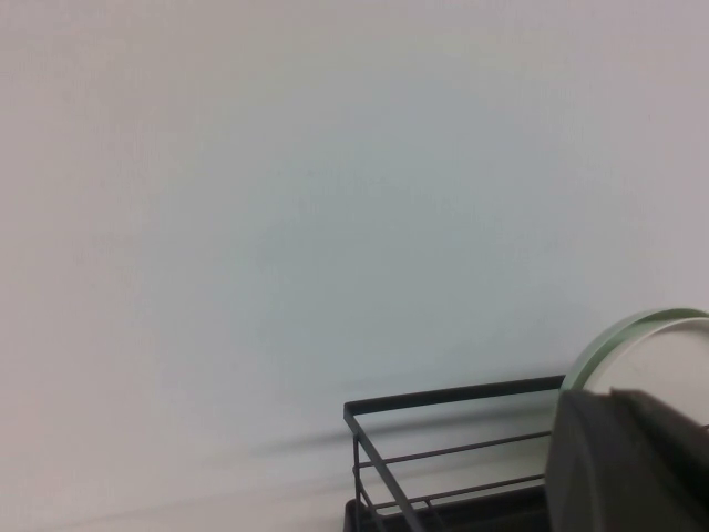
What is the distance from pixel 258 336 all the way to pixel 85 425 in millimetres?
150

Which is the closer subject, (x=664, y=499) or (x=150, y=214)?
(x=664, y=499)

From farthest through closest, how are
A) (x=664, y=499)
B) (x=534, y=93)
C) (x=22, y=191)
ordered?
(x=534, y=93) > (x=22, y=191) > (x=664, y=499)

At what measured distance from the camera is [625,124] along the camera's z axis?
57.8 cm

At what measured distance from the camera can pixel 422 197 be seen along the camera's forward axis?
545 mm

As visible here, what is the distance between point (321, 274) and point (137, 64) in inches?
7.99

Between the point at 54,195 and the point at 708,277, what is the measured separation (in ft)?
1.904

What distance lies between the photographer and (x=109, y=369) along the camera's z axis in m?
0.519

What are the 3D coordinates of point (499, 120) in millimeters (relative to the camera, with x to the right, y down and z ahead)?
(119, -130, 544)

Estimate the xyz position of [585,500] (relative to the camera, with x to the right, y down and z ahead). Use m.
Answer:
(0.032, 0.030, 0.094)

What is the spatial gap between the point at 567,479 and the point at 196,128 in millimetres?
423

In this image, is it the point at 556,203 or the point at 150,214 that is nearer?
the point at 150,214

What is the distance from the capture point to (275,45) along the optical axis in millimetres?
477

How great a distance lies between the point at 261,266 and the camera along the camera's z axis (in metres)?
0.524

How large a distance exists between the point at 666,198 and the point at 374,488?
36.7 cm

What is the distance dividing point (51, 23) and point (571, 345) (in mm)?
500

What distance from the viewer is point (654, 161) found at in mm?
596

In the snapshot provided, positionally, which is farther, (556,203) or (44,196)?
(556,203)

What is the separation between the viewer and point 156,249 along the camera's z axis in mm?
496

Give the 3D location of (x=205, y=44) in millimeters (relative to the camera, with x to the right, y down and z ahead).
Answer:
(-99, -161, 462)

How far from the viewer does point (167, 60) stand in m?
0.458

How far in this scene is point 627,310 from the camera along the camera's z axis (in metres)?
0.640

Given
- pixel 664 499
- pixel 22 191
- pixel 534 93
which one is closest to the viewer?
pixel 664 499
